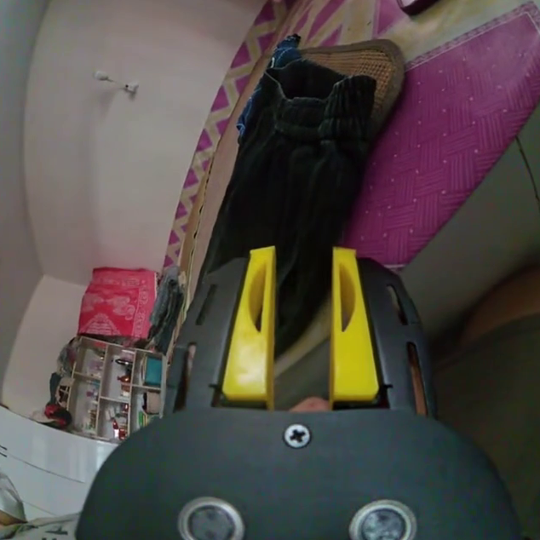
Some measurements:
Question: If I'm looking through this camera, how far away is the surface at column 185, row 173, in metres?
Answer: 2.57 metres

Question: the depth at the surface at column 158, row 148, in metres?
Answer: 2.31 metres

Question: Guess how far the surface at column 124, row 303 is from the lens. [metres]
Answer: 3.24 metres

Question: Guess how far the surface at column 96, row 130 is from the lens. [metres]
Answer: 2.00 metres

Question: how far the surface at column 96, row 130 from the surface at column 157, row 102
[metres]
Answer: 0.78 metres

